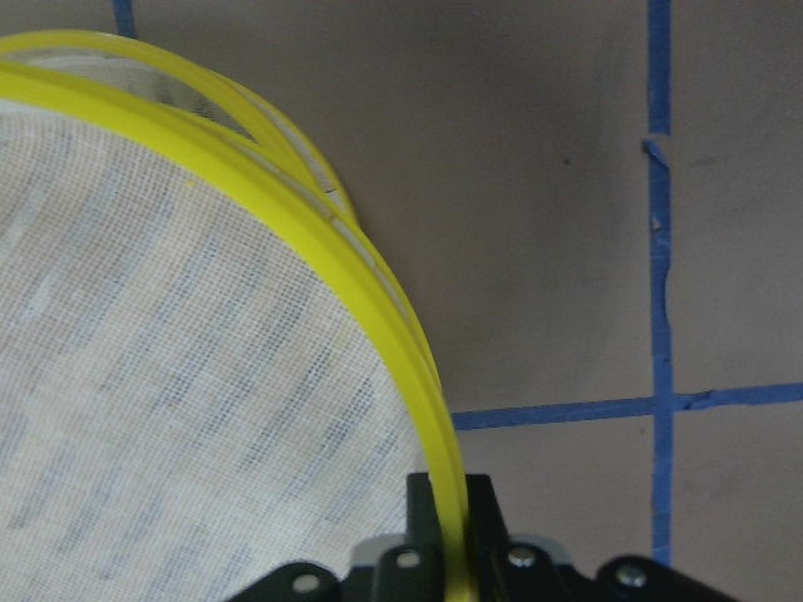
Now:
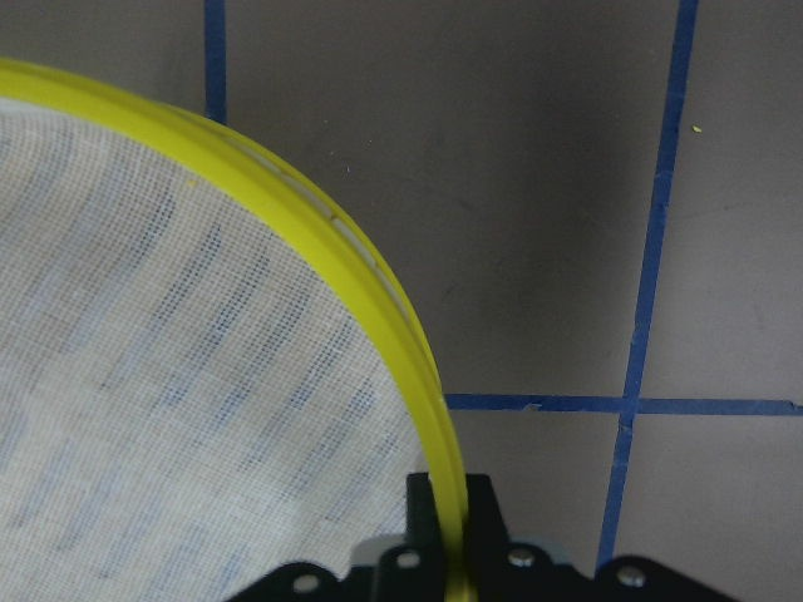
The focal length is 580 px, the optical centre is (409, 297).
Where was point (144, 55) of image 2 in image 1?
[581, 38]
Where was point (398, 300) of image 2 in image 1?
moved
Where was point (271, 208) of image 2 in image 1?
moved
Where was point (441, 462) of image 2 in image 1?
moved
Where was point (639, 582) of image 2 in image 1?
on the gripper
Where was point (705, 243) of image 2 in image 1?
out of view
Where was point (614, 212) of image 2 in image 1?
out of view
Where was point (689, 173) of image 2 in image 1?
out of view
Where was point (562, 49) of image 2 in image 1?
out of view
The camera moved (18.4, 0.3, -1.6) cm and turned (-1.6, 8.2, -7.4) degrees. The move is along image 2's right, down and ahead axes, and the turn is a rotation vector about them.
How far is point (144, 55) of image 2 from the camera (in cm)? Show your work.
Same point in image 1: (581, 38)
Lens distortion: small
With the camera's turn undone = (581, 38) rotated by (1.6, -8.2, 7.4) degrees = (527, 47)
Parallax in x = 527 - 144 = 383 px
Pixels from centre = 527 - 409 = 118 px
Depth = (focal length * move right - pixels from centre * move ahead) / parallax = (580 * 18.4 - 118 * (-1.6)) / 383 = (10672 - (-188.8)) / 383 = 10860.8 / 383 = 28.4 cm
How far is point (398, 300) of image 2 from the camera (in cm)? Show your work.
Same point in image 1: it moved, so can't triangulate
Depth by eye ~ 13.0 cm
